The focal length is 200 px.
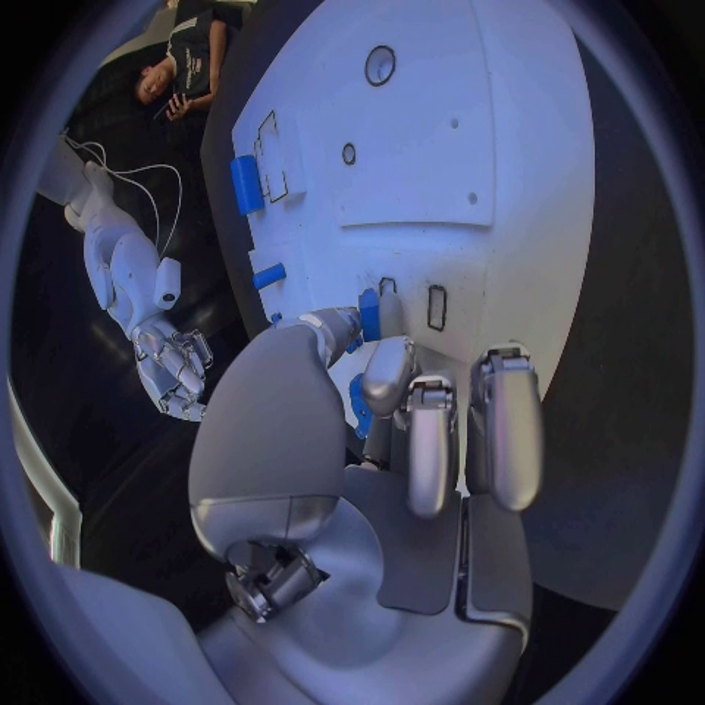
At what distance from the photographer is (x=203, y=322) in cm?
95.1

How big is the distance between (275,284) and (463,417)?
0.842ft

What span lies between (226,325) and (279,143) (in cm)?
118.4

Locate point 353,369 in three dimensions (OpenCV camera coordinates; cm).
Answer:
(-0.4, 1.4, 23.0)

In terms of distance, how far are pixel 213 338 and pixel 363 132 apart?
124.0 centimetres

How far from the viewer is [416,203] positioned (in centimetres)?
9.9

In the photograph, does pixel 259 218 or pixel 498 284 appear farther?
pixel 259 218

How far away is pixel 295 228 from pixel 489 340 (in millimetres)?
198

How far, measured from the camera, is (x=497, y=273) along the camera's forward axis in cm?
9.1

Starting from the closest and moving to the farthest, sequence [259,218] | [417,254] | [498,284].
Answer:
[498,284]
[417,254]
[259,218]

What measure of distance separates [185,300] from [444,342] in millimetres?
1234

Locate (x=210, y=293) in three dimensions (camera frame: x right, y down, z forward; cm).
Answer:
(-82.1, -27.5, 93.5)

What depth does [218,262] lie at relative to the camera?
2.950ft

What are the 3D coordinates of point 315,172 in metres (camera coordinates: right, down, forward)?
(-0.036, -0.125, 0.144)

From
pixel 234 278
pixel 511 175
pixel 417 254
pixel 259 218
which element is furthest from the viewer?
pixel 234 278

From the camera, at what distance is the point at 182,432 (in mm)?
678

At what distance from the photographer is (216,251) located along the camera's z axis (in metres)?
0.869

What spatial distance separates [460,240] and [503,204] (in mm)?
30

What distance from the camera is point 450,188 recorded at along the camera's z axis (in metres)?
0.083

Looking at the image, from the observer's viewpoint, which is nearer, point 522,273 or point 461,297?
point 522,273

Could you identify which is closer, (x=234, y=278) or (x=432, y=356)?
(x=432, y=356)

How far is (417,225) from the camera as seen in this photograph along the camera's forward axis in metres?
0.112

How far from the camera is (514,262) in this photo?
8.2 cm
